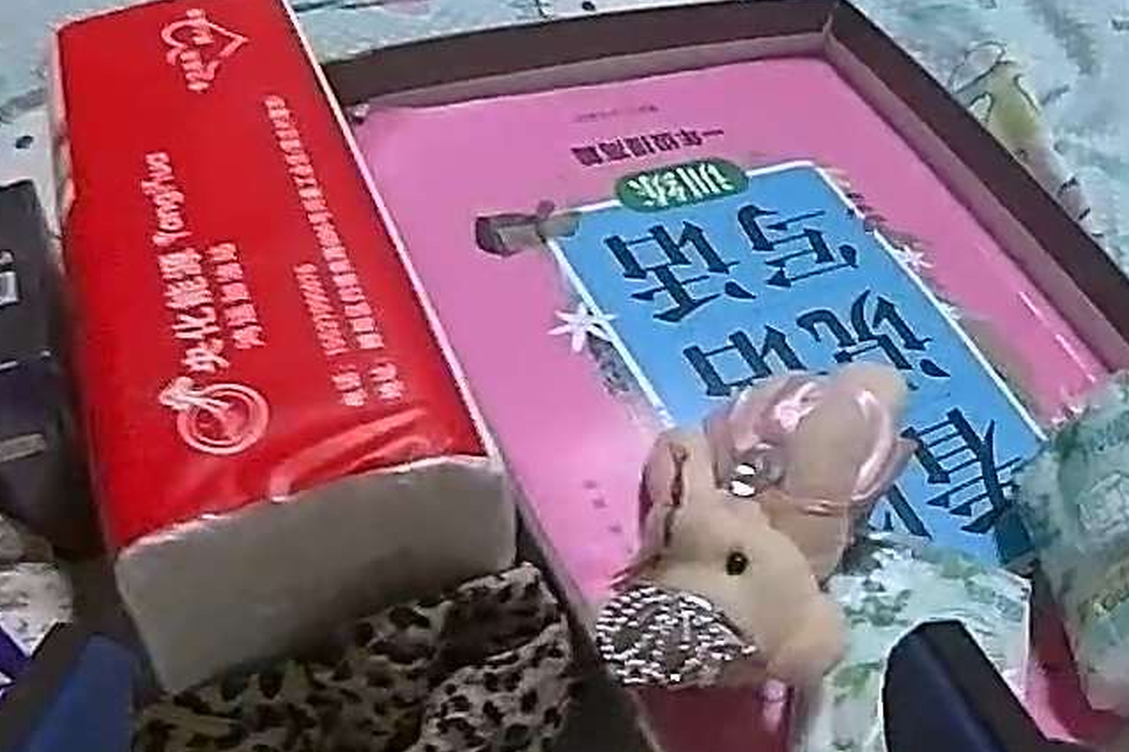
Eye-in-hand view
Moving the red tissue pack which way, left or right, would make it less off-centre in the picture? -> Right.
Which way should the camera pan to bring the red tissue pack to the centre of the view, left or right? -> Left.
